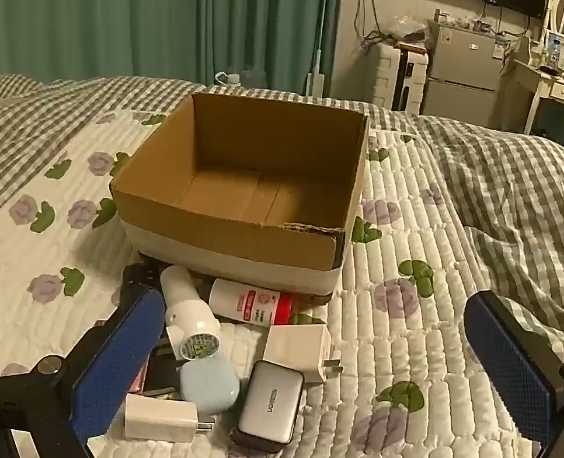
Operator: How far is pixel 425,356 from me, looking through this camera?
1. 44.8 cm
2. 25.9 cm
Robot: 2.
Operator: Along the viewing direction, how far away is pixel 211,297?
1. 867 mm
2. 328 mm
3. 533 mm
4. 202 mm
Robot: 2.
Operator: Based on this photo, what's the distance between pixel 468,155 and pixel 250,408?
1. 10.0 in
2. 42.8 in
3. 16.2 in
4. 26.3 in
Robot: 3.
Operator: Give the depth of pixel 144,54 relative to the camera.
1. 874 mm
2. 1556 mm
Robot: 2.
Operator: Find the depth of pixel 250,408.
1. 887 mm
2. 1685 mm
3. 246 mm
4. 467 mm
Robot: 3.
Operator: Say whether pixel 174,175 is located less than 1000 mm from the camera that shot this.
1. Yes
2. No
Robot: 1.
